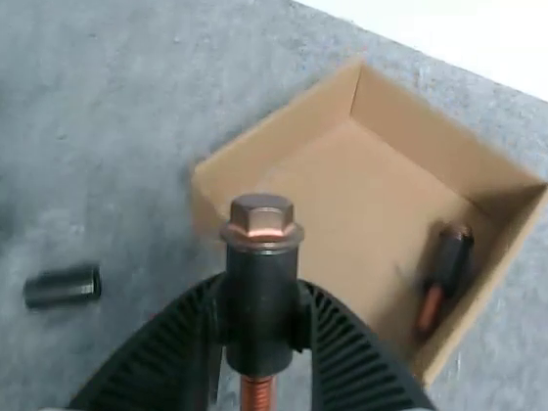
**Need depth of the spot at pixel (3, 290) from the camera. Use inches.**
9.6in.

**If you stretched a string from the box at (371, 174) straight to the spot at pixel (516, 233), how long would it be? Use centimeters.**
10.6cm.

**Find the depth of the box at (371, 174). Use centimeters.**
32.1cm.

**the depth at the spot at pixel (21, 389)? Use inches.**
8.5in.

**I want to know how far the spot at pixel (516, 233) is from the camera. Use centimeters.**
24.8cm.

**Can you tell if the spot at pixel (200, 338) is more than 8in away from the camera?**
No.

